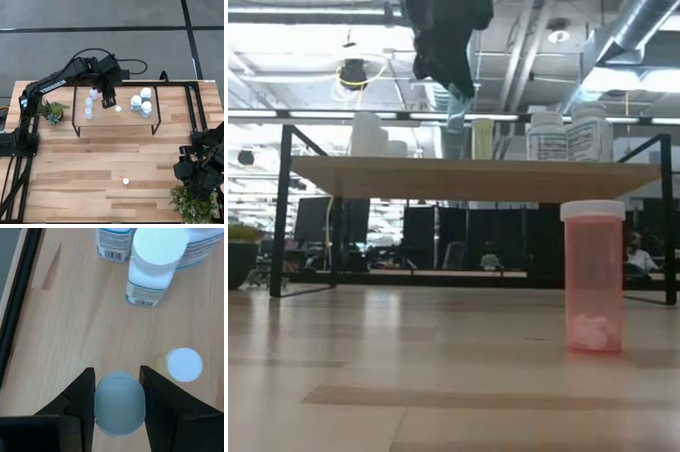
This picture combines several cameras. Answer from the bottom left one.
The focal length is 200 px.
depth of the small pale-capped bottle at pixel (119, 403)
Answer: About 9.2 cm.
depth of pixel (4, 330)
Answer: About 36.5 cm.
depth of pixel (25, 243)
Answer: About 39.6 cm.
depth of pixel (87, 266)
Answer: About 23.9 cm.
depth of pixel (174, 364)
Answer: About 16.0 cm.
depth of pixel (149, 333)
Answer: About 22.5 cm.
